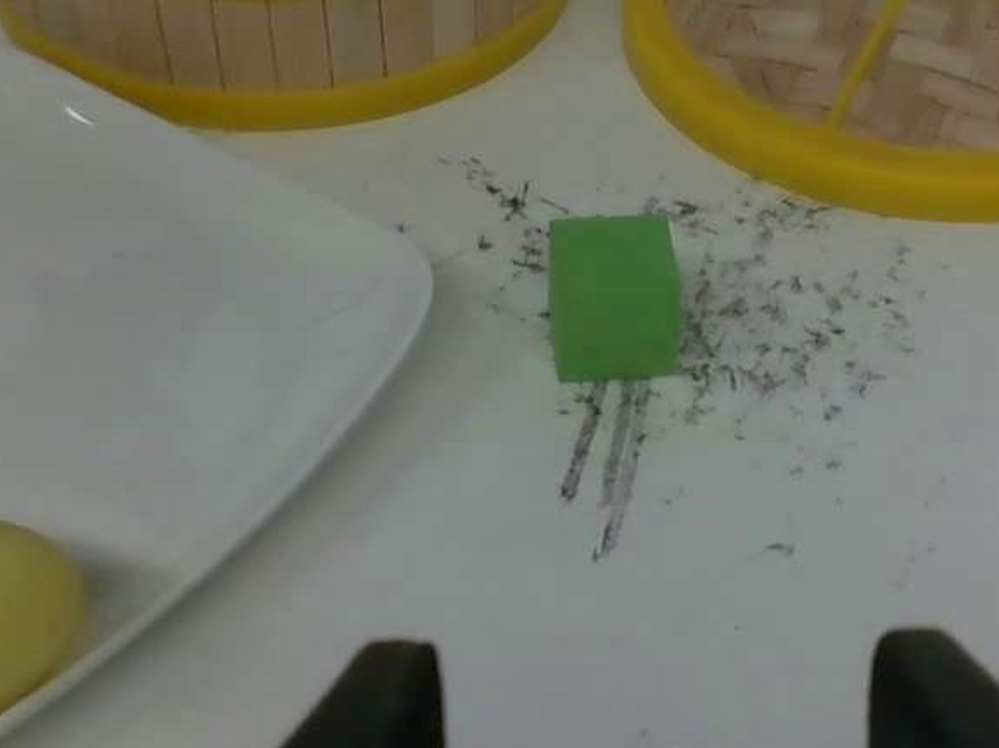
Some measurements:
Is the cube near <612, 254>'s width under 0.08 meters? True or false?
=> true
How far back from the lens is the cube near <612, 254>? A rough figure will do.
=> Its depth is about 44 centimeters.
